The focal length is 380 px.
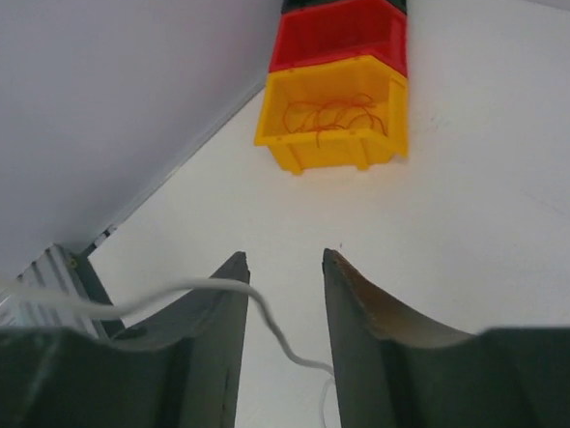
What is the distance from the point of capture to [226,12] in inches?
23.03

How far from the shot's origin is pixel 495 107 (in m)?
0.459

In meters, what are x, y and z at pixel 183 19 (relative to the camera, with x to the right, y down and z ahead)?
(-0.149, -0.285, 0.551)

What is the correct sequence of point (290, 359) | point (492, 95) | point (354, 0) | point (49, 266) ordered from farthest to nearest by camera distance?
point (49, 266)
point (354, 0)
point (492, 95)
point (290, 359)

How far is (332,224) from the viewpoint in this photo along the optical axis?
0.461m

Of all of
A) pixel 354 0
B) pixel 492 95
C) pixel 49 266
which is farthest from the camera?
pixel 49 266

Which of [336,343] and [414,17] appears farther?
[414,17]

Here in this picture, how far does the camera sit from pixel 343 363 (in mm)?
103

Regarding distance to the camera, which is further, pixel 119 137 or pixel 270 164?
pixel 119 137

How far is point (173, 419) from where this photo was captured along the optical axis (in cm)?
6.1

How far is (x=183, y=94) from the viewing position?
0.618 m

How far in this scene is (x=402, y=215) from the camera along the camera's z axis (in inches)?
17.15

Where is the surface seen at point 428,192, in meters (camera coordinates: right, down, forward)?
(0.168, -0.025, 0.437)

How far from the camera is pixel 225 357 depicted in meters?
0.095

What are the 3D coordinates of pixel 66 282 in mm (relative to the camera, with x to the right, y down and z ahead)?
(-332, 104, 570)

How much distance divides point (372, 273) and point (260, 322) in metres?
0.140

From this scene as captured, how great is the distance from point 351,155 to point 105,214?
44.8cm

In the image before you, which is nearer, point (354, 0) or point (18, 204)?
point (354, 0)

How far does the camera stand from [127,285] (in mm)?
527

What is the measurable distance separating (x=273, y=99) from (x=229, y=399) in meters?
0.445

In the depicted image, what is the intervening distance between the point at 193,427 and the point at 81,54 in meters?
0.554

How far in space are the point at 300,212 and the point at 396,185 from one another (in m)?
0.123

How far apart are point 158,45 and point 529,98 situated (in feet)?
1.650
